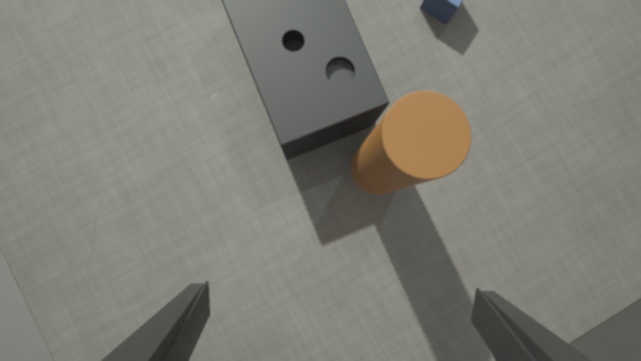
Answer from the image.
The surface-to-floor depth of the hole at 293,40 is 0.9 centimeters.
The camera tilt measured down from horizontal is 84°.
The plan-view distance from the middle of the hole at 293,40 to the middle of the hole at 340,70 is 2.3 centimeters.
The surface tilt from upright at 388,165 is 0°.
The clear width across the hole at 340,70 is 1.2 centimeters.
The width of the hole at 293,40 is 0.9 centimeters.
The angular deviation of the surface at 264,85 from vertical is 89°.
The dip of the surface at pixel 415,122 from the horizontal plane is 0°.
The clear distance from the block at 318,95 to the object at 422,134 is 0.7 centimeters.
